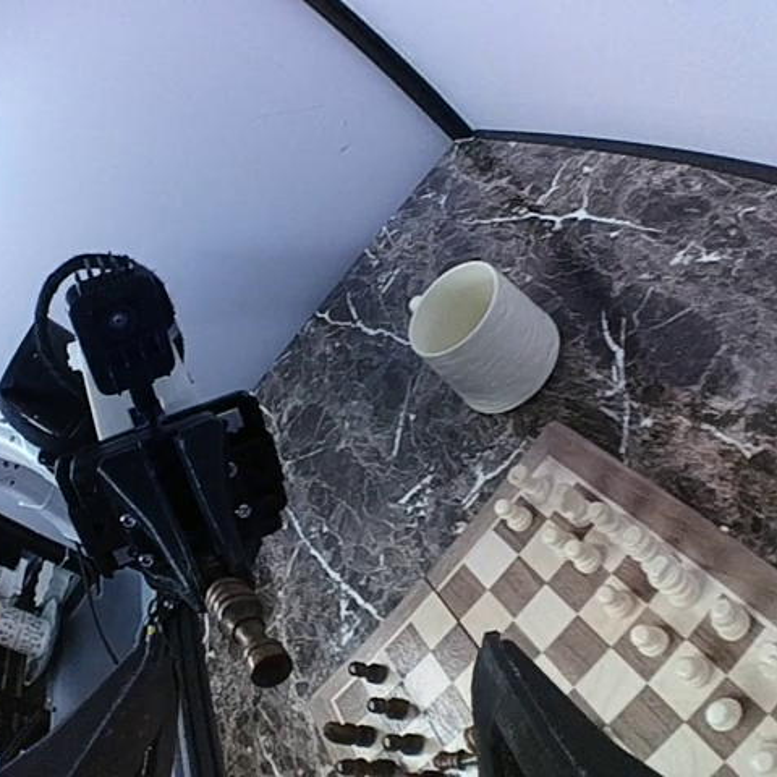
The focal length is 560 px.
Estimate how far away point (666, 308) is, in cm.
35.4
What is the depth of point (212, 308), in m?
0.846
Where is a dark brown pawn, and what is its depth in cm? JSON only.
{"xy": [394, 708], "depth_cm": 32.0}
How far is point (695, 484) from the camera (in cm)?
27.9
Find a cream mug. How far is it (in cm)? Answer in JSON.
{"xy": [479, 332], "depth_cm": 38.2}
